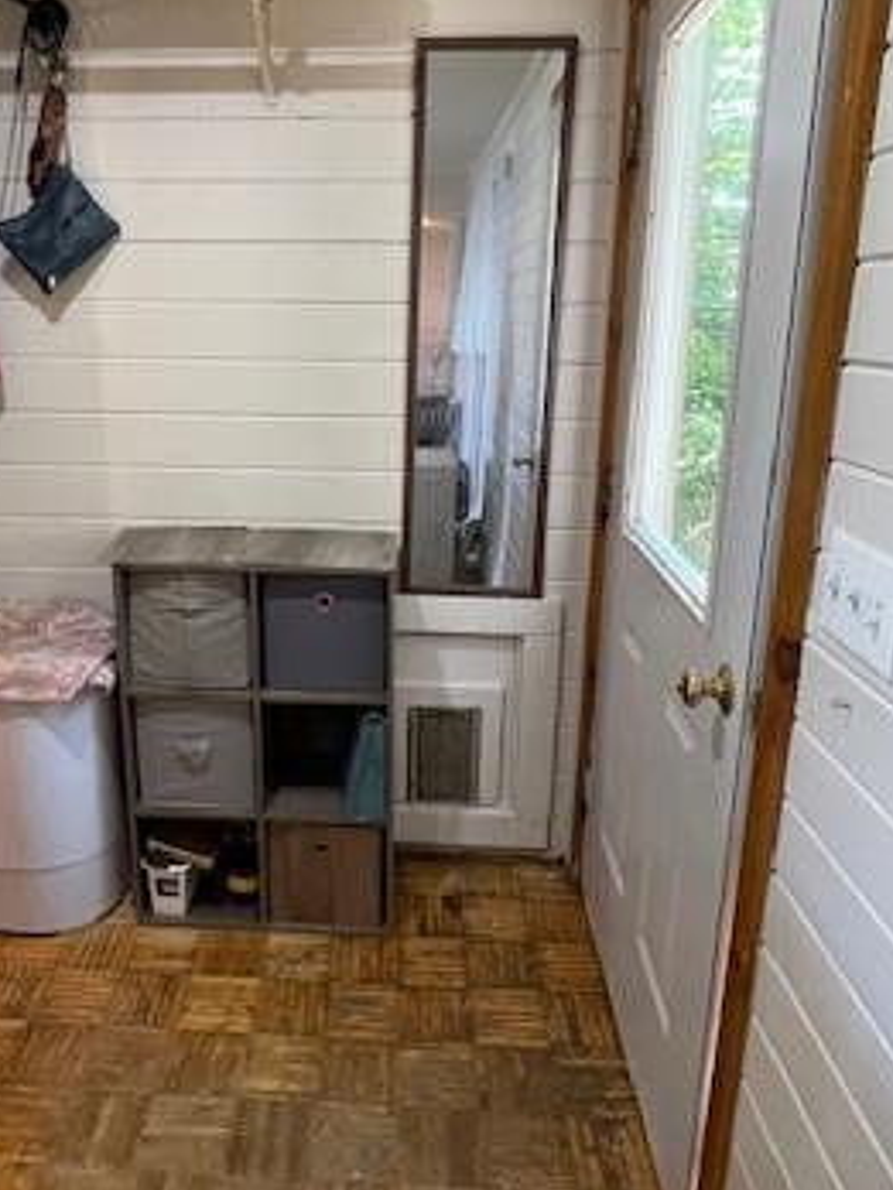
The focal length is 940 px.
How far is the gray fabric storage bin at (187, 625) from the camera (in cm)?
210.9
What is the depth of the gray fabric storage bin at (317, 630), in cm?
212.7
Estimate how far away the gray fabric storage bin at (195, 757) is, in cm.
219.5
